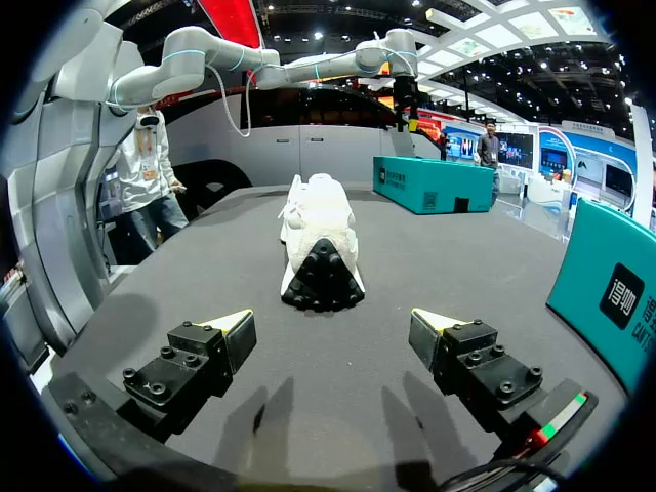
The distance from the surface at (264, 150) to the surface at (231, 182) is 0.60 m.
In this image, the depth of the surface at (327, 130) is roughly 2.48 m.
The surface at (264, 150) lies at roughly 2.46 m from the camera.
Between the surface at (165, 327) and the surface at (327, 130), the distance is 2.71 m.
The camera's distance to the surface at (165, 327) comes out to 0.17 m.
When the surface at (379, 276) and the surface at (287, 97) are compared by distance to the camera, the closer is the surface at (379, 276).
